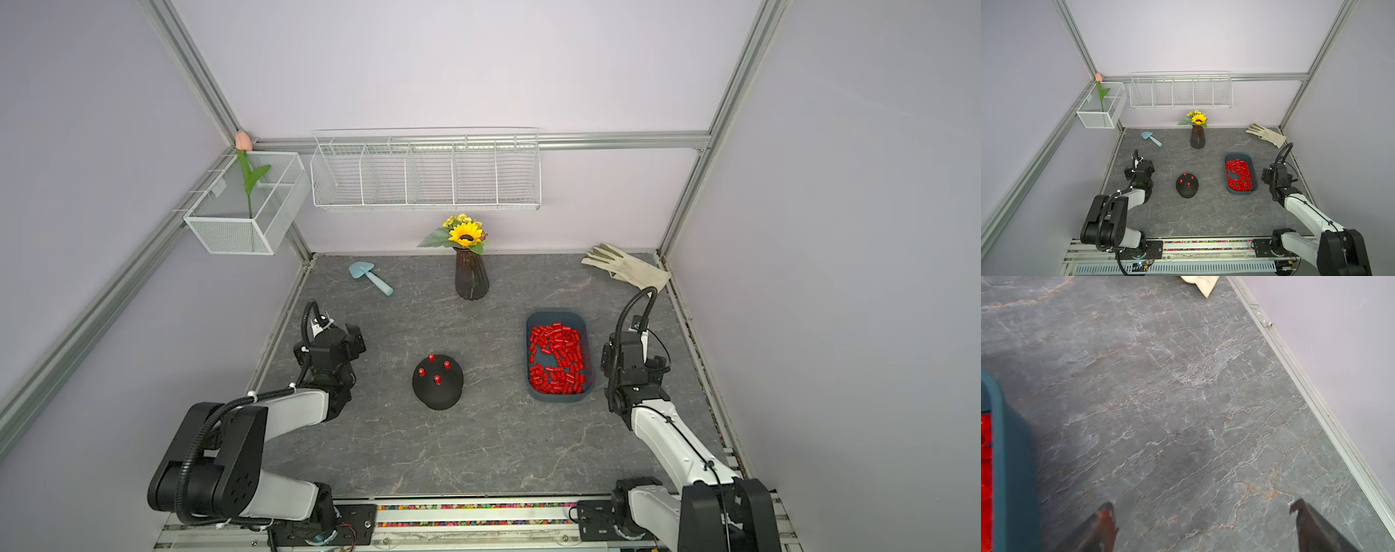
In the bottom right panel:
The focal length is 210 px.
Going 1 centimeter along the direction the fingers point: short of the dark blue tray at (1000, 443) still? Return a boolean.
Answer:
True
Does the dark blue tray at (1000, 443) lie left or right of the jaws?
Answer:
Left.
